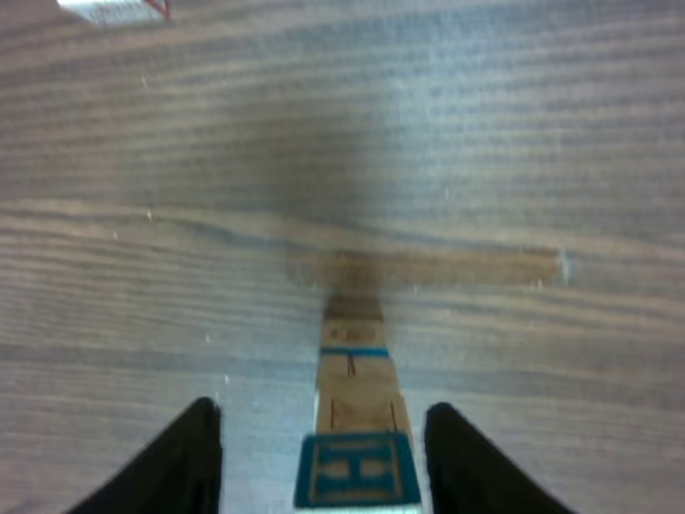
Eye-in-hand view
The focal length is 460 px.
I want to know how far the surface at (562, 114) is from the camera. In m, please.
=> 0.199 metres
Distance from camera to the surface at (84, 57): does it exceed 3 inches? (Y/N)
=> Y
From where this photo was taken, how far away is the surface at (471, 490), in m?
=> 0.067 metres
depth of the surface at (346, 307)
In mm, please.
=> 220 millimetres
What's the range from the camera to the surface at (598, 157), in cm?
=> 20.3 centimetres
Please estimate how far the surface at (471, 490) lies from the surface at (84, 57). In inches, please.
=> 8.6 inches
